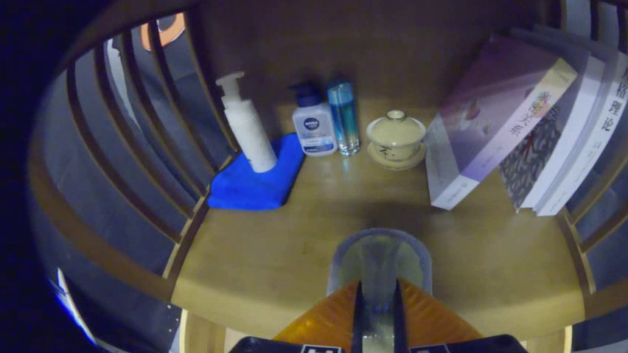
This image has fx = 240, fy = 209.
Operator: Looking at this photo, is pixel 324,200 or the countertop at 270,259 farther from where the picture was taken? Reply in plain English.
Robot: Comparing the countertop at 270,259 and pixel 324,200, the more distant object is pixel 324,200.
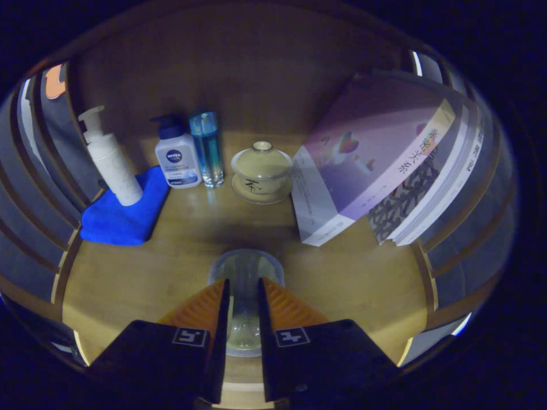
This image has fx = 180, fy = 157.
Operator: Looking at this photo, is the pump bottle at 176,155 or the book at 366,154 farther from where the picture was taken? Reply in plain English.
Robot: Comparing the book at 366,154 and the pump bottle at 176,155, the more distant object is the pump bottle.
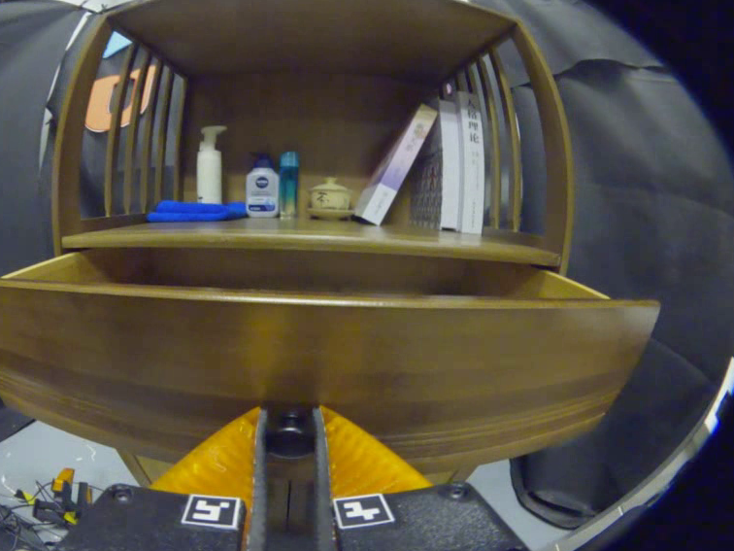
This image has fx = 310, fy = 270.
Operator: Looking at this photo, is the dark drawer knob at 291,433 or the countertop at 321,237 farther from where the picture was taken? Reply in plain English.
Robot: Comparing the countertop at 321,237 and the dark drawer knob at 291,433, the more distant object is the countertop.
